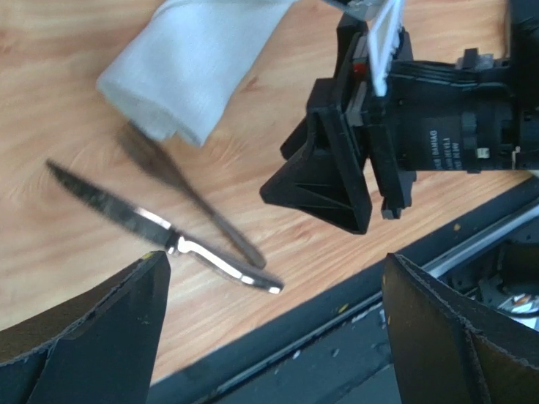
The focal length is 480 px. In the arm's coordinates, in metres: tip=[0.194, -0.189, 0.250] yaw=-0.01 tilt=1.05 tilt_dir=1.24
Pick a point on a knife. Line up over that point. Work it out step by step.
Knife: pixel (132, 217)
Going straight down, the gripper lands at: (119, 252)
Error right in the picture ≈ 0.009 m
Error up in the picture ≈ 0.026 m
Picture right, in the arm's axes = (cos(yaw), sin(yaw)) = (cos(-0.01), sin(-0.01)) = (1.000, -0.010)
Picture up, in the arm's axes = (-sin(yaw), cos(yaw)) = (0.010, 1.000)
Move = error right × picture right + error up × picture up = 0.009 × (1.000, -0.010) + 0.026 × (0.010, 1.000) = (0.009, 0.026) m
New position = tip + move = (0.194, -0.189) + (0.009, 0.026) = (0.203, -0.163) m
Length of the move = √(0.009² + 0.026²) = 0.028 m
Lined up to begin with (within 0.02 m)? 0.028 ≥ 0.02, so no
